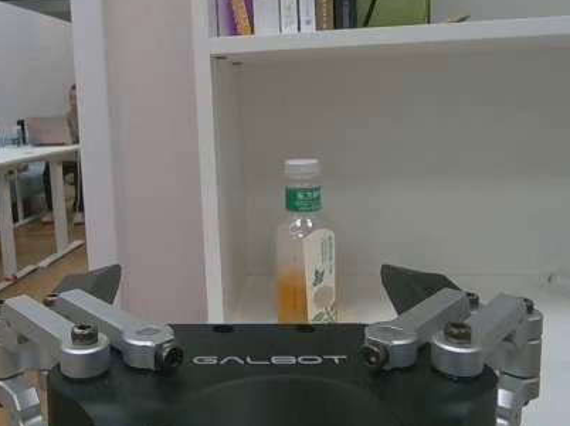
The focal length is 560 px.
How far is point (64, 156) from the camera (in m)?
3.833
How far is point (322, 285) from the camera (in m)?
0.630
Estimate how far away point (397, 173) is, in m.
0.829
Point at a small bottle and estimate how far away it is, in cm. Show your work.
Position in the image: (304, 239)
Edge pixels: (277, 241), (334, 240)
Span in pixels = sqrt((334 - 277)**2 + (241 - 240)**2) = 57 px
Physical span ~ 6.4 cm
Distance from the camera = focal length * physical span / span in pixels = 560 * 6.4 / 57 = 62.9 cm
